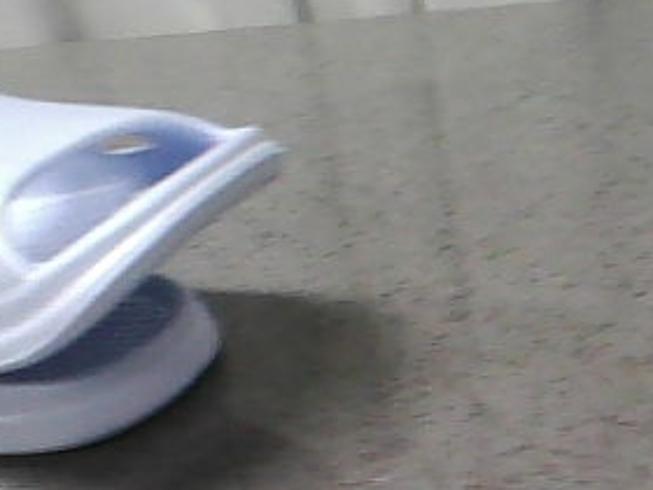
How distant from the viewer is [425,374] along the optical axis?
1.104ft

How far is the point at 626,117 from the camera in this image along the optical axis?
0.460 m

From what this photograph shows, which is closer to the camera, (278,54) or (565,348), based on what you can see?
(565,348)

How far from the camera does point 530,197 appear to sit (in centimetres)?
42.0

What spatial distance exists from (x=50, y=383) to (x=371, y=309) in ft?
0.346

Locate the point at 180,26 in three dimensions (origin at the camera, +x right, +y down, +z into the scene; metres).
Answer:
(-0.089, -0.133, 0.724)

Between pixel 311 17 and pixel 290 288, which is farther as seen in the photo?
pixel 311 17

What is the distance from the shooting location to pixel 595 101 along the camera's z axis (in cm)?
48.1

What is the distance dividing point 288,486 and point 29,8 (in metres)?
0.533

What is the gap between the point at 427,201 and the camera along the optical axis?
43.8 cm

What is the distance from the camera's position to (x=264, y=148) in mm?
297

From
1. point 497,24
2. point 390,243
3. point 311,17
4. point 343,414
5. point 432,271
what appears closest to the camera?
point 343,414

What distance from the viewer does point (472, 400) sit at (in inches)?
12.57

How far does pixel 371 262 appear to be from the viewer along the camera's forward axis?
406mm

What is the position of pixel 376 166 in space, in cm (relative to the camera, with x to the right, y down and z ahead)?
(2.1, -3.2, 47.8)

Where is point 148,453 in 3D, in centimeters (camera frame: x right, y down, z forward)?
(-5.2, 6.1, 33.6)

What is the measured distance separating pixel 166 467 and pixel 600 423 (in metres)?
0.124

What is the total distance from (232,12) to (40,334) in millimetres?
460

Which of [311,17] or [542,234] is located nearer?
[542,234]

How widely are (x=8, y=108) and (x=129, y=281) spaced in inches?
3.55

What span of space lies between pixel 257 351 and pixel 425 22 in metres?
0.309

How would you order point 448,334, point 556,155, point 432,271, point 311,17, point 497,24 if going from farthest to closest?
point 311,17
point 497,24
point 556,155
point 432,271
point 448,334

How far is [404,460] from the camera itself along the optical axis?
30.3 cm
